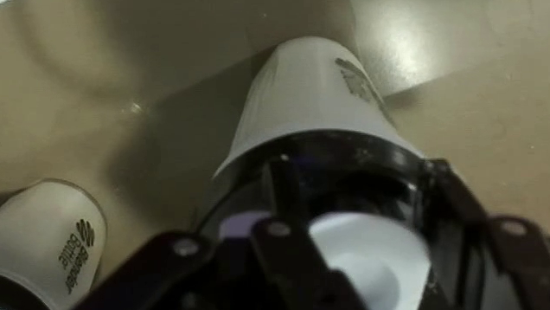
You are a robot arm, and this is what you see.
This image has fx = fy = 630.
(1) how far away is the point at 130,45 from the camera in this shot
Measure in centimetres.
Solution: 37.9
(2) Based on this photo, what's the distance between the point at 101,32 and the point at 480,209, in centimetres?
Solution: 28.9
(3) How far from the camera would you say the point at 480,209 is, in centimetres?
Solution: 14.6
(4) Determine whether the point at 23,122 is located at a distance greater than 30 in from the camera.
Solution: No.
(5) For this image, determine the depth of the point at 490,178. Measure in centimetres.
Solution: 41.3
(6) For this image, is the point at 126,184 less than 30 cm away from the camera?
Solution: No.
